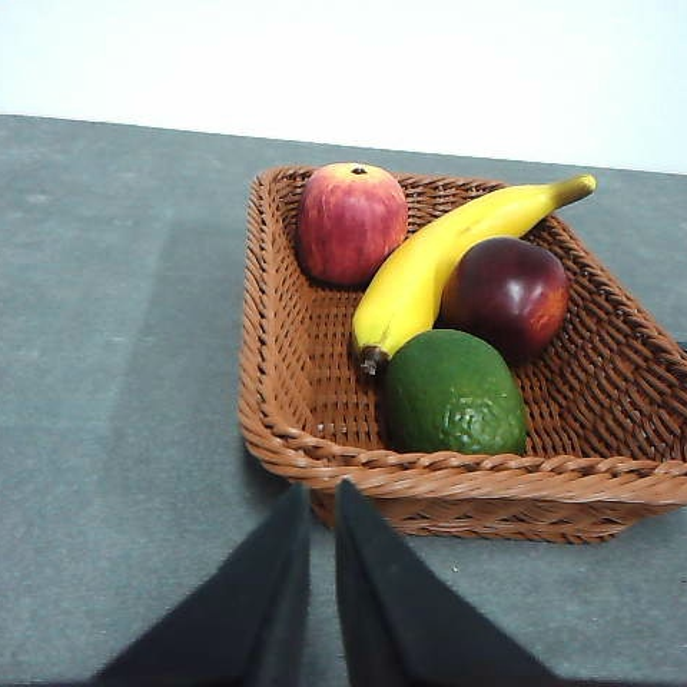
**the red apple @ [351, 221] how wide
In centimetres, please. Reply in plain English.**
Side to side, the width of the red apple @ [351, 221] is about 6.7 centimetres.

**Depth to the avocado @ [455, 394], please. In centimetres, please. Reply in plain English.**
In this image, the depth of the avocado @ [455, 394] is roughly 25.1 centimetres.

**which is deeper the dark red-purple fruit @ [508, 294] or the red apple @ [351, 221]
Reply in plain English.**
When the dark red-purple fruit @ [508, 294] and the red apple @ [351, 221] are compared by camera distance, the farther is the red apple.

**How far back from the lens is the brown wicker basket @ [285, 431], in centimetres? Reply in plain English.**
From where the picture was taken, the brown wicker basket @ [285, 431] is about 21.6 centimetres away.

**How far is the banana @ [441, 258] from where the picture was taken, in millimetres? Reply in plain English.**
The camera is separated from the banana @ [441, 258] by 371 millimetres.

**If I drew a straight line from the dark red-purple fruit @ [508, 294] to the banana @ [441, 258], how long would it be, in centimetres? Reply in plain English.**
The 3D distance between the dark red-purple fruit @ [508, 294] and the banana @ [441, 258] comes to 5.6 centimetres.

